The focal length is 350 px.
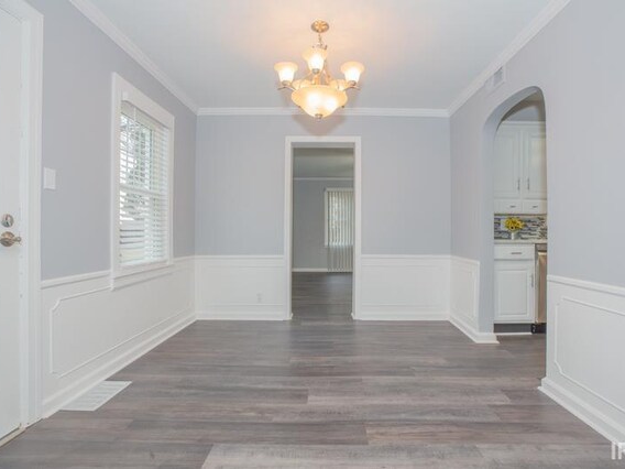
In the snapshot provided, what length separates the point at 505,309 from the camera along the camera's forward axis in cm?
366

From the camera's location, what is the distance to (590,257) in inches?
77.1

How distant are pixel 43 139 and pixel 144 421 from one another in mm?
1732

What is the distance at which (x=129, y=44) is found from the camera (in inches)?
114

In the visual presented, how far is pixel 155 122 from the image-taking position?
3.41 metres

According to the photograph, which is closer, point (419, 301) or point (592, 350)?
point (592, 350)

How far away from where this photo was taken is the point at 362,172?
4.33 meters

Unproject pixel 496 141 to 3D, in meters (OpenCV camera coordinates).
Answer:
(2.14, -1.08, 3.96)

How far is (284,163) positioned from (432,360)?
110 inches

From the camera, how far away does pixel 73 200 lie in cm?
234

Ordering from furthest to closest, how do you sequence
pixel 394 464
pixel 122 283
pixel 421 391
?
1. pixel 122 283
2. pixel 421 391
3. pixel 394 464

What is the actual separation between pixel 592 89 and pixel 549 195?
690 mm

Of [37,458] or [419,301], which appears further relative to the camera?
[419,301]

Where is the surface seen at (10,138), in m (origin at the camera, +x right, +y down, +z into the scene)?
(-1.58, -0.50, 1.90)

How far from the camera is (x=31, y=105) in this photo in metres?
1.99

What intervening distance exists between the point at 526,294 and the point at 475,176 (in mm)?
1393

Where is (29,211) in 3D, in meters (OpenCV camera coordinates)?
(-1.56, -0.12, 2.00)

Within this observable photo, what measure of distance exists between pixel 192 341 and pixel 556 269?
318cm

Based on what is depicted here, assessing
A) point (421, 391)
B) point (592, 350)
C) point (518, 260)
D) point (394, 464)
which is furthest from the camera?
point (518, 260)

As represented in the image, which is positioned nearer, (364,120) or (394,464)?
(394,464)

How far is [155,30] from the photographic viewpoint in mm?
2711

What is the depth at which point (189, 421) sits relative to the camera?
205 centimetres

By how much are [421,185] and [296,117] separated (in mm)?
1771
